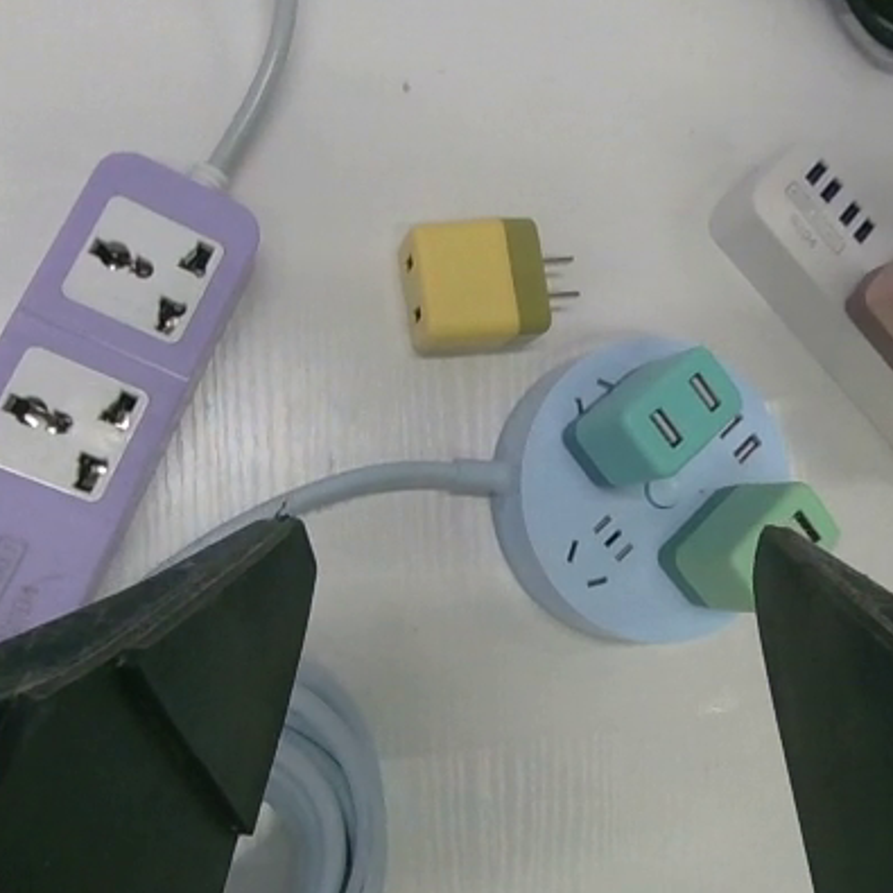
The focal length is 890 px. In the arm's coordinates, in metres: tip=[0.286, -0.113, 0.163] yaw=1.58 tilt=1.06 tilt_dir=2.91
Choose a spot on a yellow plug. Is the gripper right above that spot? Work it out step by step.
Yellow plug: pixel (475, 285)
Spot straight below the gripper: (361, 539)
Offset right in the image ≈ 0.031 m
Offset up in the image ≈ 0.084 m
Image right, in the arm's axes = (cos(yaw), sin(yaw)) = (cos(1.58), sin(1.58)) = (-0.009, 1.000)
Image up, in the arm's axes = (-sin(yaw), cos(yaw)) = (-1.000, -0.009)
Move = offset right × image right + offset up × image up = 0.031 × (-0.009, 1.000) + 0.084 × (-1.000, -0.009) = (-0.084, 0.030) m
Goal = tip + move = (0.286, -0.113) + (-0.084, 0.030) = (0.202, -0.083) m
Distance to move = √((-0.084)² + 0.030²) = 0.089 m
Lined up (within 0.02 m)? 0.089 ≥ 0.02, so no
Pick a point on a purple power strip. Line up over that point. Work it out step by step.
Purple power strip: pixel (30, 489)
Spot straight below the gripper: (361, 539)
Offset right in the image ≈ -0.094 m
Offset up in the image ≈ 0.012 m
Image right, in the arm's axes = (cos(yaw), sin(yaw)) = (cos(1.58), sin(1.58)) = (-0.009, 1.000)
Image up, in the arm's axes = (-sin(yaw), cos(yaw)) = (-1.000, -0.009)
Move = offset right × image right + offset up × image up = -0.094 × (-0.009, 1.000) + 0.012 × (-1.000, -0.009) = (-0.011, -0.094) m
Goal = tip + move = (0.286, -0.113) + (-0.011, -0.094) = (0.275, -0.207) m
Distance to move = √((-0.011)² + (-0.094)²) = 0.095 m
Already lined up (within 0.02 m)? 0.095 ≥ 0.02, so no
